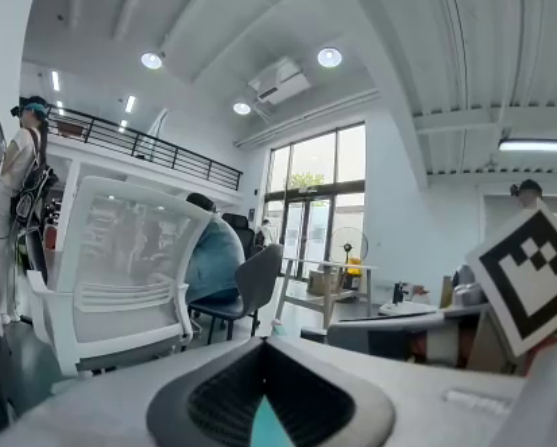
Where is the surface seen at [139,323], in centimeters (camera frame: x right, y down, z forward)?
(-28.2, 20.6, 33.6)

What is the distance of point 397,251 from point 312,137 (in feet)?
7.312

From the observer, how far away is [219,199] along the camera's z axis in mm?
3610

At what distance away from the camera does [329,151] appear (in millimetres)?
3093

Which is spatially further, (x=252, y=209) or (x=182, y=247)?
(x=252, y=209)

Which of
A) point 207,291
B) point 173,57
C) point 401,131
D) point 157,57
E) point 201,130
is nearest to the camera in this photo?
point 207,291

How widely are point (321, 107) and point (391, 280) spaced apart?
8.165ft

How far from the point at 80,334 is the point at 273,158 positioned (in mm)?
3875

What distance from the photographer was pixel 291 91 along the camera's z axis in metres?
2.833

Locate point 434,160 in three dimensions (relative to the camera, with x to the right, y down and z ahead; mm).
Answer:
(1514, -615, 1712)

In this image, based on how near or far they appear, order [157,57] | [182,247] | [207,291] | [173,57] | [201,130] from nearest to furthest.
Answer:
[182,247] → [207,291] → [157,57] → [173,57] → [201,130]

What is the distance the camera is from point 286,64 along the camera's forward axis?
2.371 meters

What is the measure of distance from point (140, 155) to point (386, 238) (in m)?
3.623

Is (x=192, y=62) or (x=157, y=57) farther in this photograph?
(x=192, y=62)

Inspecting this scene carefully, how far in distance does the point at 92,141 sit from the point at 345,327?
3622 mm

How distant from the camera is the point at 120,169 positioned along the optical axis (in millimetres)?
2337

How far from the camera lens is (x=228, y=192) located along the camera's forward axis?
3736 millimetres

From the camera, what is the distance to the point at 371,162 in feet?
8.294

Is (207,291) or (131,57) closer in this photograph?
(207,291)

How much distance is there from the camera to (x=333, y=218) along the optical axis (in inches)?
115.30

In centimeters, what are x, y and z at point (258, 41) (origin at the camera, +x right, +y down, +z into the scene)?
(-22.5, -260.6, 237.3)

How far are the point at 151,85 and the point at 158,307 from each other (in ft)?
12.608

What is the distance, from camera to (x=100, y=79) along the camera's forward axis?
2.119 m
